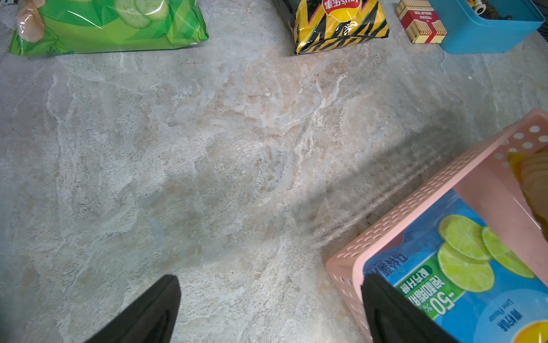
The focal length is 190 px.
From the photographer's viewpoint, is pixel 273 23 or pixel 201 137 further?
pixel 273 23

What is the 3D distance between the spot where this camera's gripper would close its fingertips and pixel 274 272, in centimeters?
12.8

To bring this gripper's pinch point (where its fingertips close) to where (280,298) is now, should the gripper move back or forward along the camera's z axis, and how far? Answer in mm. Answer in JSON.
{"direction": "forward", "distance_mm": 110}

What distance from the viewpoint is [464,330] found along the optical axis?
0.164 m

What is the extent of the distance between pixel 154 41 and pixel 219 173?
0.623 feet

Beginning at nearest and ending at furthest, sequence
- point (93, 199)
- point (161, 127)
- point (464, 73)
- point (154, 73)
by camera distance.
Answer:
1. point (93, 199)
2. point (161, 127)
3. point (154, 73)
4. point (464, 73)

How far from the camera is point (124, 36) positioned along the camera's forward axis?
239 mm

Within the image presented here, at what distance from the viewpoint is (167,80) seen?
27.2cm

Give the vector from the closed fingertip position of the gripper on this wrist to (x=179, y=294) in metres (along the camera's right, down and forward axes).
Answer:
(-0.046, 0.006, 0.002)

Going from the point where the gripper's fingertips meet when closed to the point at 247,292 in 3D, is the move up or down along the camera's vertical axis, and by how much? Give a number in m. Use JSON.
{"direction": "down", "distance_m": 0.065}

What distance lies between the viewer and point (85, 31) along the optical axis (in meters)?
0.223

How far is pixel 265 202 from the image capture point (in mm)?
236

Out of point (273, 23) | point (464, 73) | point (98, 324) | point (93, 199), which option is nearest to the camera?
point (98, 324)

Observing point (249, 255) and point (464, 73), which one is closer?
point (249, 255)

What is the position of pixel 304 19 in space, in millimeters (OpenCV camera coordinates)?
(51, -216, 287)

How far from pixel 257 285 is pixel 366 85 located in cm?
33.0

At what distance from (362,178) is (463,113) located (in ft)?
0.830

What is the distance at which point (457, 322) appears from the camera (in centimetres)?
16.6

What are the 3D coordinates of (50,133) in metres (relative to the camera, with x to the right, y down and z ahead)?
(-0.258, -0.046, 0.225)

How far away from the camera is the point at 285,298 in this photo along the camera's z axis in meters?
0.206

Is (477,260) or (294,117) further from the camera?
(294,117)

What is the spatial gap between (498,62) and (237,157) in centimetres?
58.6

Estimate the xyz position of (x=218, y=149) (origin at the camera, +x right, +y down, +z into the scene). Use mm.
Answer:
(-67, -31, 250)

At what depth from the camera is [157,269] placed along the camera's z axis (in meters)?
0.197

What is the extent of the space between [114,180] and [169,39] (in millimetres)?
185

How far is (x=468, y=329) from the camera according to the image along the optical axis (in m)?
0.164

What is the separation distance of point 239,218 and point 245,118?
5.10 inches
